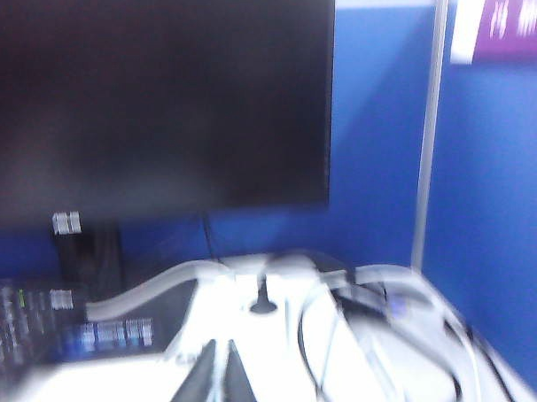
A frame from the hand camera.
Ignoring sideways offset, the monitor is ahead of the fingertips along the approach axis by 34.9 centimeters.
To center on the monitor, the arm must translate left.
